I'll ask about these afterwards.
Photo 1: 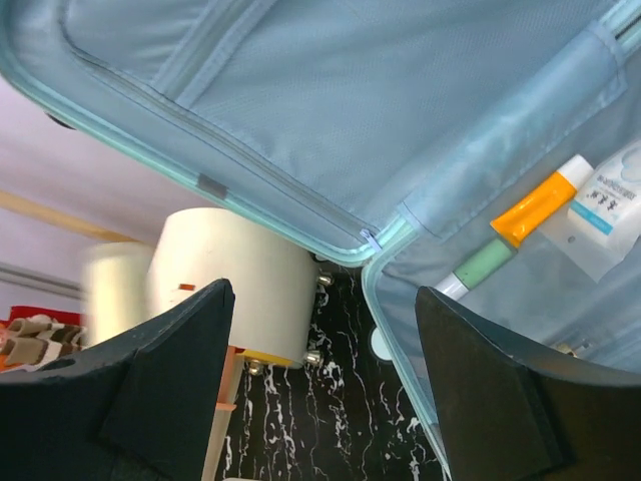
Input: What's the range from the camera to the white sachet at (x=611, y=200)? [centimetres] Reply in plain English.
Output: 38.4 cm, roughly.
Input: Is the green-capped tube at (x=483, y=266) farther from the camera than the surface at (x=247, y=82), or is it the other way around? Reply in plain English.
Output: That's the green-capped tube at (x=483, y=266).
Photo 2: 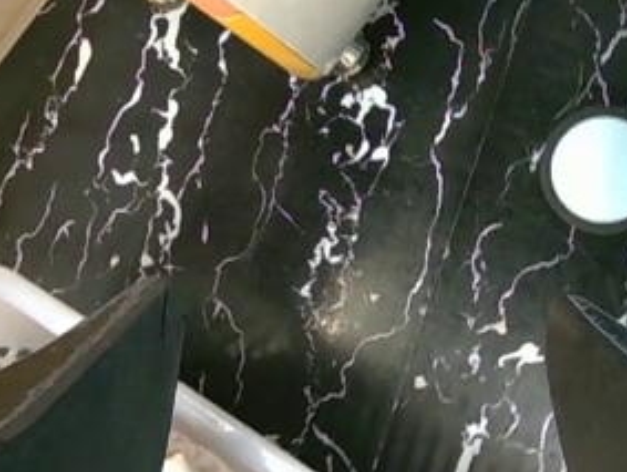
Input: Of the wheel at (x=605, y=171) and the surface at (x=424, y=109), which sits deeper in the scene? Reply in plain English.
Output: The surface at (x=424, y=109) is deeper.
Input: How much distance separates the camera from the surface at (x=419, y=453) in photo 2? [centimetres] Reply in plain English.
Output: Estimated at 43.4 cm.
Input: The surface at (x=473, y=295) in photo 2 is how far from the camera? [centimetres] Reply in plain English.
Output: The camera is 42.8 cm from the surface at (x=473, y=295) in photo 2.
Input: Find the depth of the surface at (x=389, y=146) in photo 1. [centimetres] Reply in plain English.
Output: I'd estimate 41.3 cm.
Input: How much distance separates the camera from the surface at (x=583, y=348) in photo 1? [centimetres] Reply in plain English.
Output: Maybe 37.3 cm.
